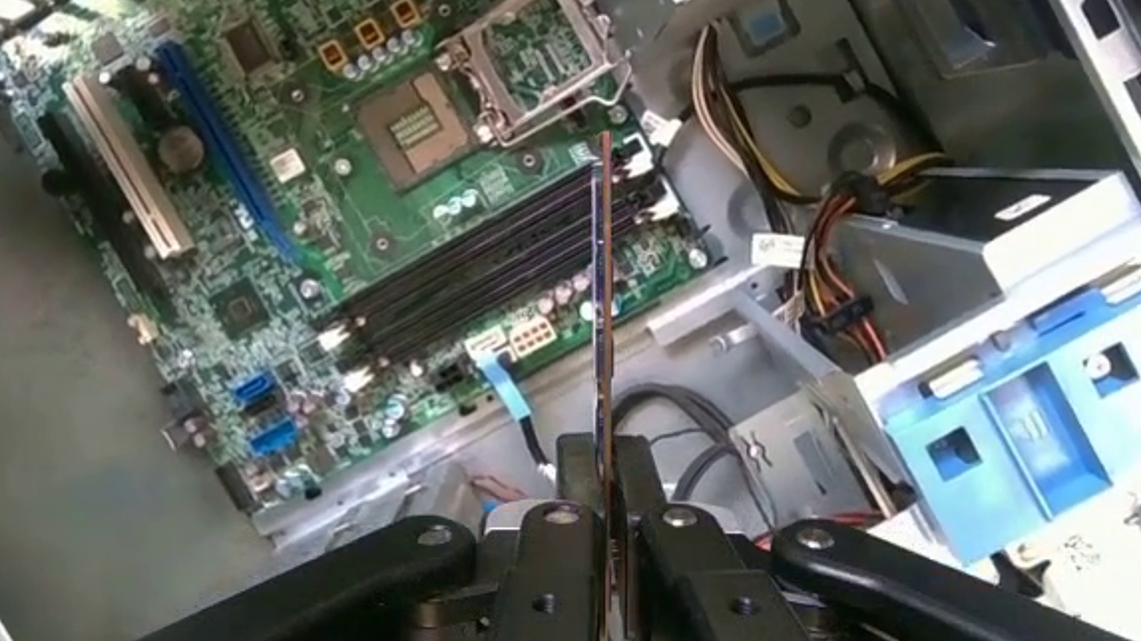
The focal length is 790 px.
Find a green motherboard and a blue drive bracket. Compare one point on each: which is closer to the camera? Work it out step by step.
Green motherboard: at (345, 233), depth ≈ 35.0 cm
Blue drive bracket: at (1072, 399), depth ≈ 19.1 cm
Comparison: 19.1 < 35.0
Closer: blue drive bracket
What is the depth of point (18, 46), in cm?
34.9
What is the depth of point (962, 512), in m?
0.194
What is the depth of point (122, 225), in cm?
34.8
